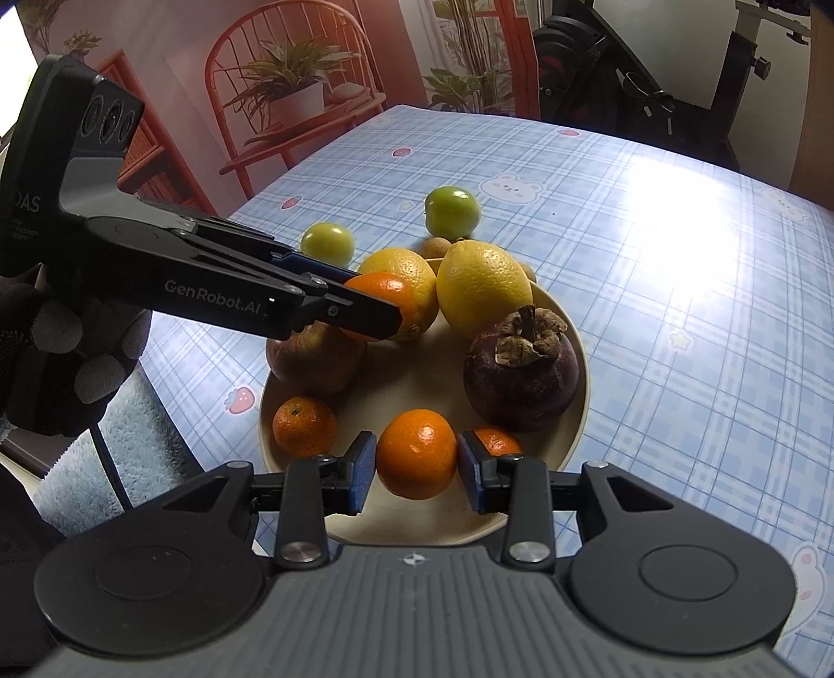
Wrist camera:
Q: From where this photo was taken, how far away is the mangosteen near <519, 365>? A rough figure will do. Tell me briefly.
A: Looks like 0.17 m.
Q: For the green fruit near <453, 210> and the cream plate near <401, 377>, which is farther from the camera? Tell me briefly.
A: I think the green fruit.
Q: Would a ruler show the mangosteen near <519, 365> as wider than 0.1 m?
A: No.
